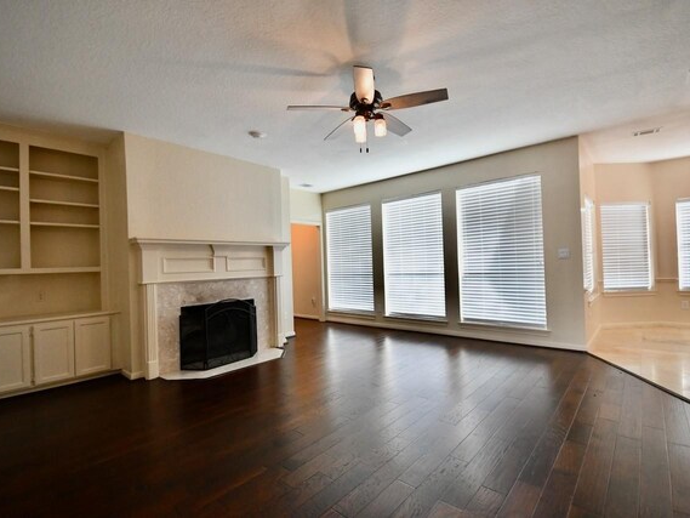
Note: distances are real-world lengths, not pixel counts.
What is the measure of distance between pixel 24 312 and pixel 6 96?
231cm

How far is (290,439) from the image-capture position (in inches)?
94.6

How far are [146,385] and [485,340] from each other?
4677 millimetres

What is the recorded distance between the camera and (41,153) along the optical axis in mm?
3908

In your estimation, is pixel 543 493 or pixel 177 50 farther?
pixel 177 50

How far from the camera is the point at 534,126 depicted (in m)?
3.99

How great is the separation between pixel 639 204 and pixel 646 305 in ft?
5.77

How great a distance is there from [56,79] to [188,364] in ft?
10.3

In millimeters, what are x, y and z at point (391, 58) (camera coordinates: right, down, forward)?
(355, -1547, 2546)

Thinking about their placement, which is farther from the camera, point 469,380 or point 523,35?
point 469,380

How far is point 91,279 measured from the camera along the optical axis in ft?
13.7

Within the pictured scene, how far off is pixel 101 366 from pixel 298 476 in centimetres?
323

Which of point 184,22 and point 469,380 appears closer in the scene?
point 184,22

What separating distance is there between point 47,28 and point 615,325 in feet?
26.4

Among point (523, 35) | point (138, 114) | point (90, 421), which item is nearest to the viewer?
point (523, 35)

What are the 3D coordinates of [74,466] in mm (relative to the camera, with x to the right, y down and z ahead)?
(-1786, 1369, 2146)

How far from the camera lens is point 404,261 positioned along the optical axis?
241 inches

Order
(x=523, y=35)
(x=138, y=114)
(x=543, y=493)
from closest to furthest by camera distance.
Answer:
(x=543, y=493) < (x=523, y=35) < (x=138, y=114)

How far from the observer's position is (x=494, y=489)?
185cm

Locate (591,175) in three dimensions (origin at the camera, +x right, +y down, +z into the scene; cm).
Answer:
(401, -136, 541)

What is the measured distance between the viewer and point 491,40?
7.83 feet

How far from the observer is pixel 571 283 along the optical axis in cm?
440

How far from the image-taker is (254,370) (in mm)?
4048
